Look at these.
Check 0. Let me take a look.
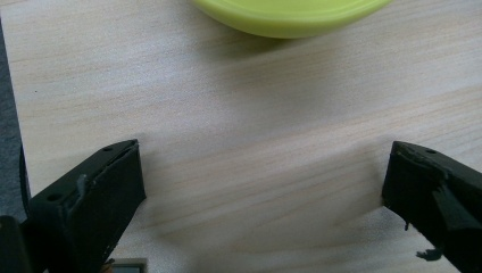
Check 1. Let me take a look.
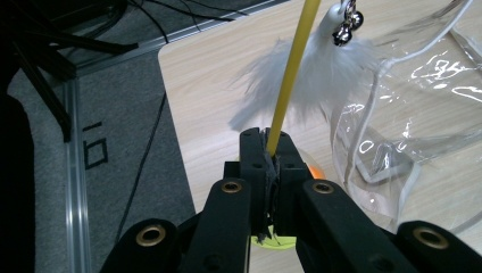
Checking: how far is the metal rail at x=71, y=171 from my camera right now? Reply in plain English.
The metal rail at x=71, y=171 has a depth from the camera of 111.7 cm.
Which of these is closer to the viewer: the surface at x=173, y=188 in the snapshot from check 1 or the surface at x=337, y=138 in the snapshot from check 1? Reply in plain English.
For the surface at x=173, y=188 in the snapshot from check 1 versus the surface at x=337, y=138 in the snapshot from check 1, closer to the camera is the surface at x=337, y=138 in the snapshot from check 1.
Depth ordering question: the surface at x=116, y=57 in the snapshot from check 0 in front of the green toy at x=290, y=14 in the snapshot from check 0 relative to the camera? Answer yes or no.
no
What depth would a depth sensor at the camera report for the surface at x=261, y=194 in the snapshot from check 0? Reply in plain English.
The surface at x=261, y=194 in the snapshot from check 0 sits 9.7 cm from the camera.
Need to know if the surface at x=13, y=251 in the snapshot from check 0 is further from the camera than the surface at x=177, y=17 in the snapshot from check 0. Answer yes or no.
no
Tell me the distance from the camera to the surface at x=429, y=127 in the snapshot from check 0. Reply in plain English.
The estimated depth of the surface at x=429, y=127 in the snapshot from check 0 from the camera is 9.9 cm.
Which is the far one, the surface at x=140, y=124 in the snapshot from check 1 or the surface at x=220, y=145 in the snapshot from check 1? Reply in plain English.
Of the surface at x=140, y=124 in the snapshot from check 1 and the surface at x=220, y=145 in the snapshot from check 1, the camera is farther from the surface at x=140, y=124 in the snapshot from check 1.
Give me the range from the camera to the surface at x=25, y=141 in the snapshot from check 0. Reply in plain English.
The camera's distance to the surface at x=25, y=141 in the snapshot from check 0 comes out to 9.9 cm.
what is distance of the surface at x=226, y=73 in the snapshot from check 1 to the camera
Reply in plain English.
The depth of the surface at x=226, y=73 in the snapshot from check 1 is 42.8 cm.
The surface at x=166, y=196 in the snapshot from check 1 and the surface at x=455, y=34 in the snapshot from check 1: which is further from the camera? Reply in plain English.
Seen from the camera, of the surface at x=166, y=196 in the snapshot from check 1 and the surface at x=455, y=34 in the snapshot from check 1 the further one is the surface at x=166, y=196 in the snapshot from check 1.
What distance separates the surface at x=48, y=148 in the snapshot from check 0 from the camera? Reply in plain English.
The surface at x=48, y=148 in the snapshot from check 0 sits 9.9 cm from the camera.
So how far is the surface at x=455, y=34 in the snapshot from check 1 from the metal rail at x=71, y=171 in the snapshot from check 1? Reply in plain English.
The surface at x=455, y=34 in the snapshot from check 1 and the metal rail at x=71, y=171 in the snapshot from check 1 are 137.0 cm apart.
